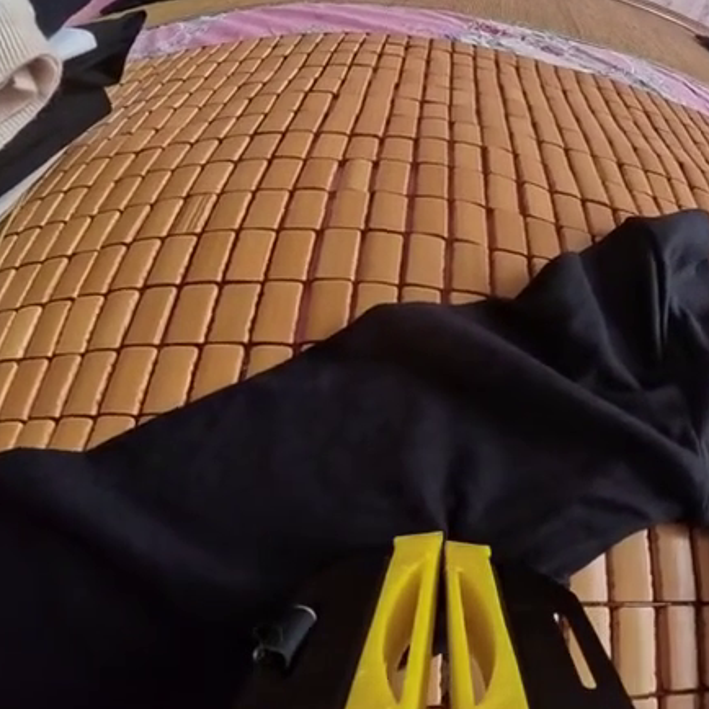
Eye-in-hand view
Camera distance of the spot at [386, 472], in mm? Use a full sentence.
The z-distance from the camera to the spot at [386, 472] is 188 mm.
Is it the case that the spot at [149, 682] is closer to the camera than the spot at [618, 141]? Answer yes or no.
Yes
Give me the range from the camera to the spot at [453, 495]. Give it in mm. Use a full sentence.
The scene depth at the spot at [453, 495] is 181 mm.
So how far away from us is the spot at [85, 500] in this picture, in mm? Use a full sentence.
The camera is separated from the spot at [85, 500] by 179 mm.
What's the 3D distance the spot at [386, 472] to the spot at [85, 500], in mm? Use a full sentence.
The distance of the spot at [386, 472] from the spot at [85, 500] is about 131 mm.
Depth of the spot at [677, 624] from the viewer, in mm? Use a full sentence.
The spot at [677, 624] has a depth from the camera of 145 mm.
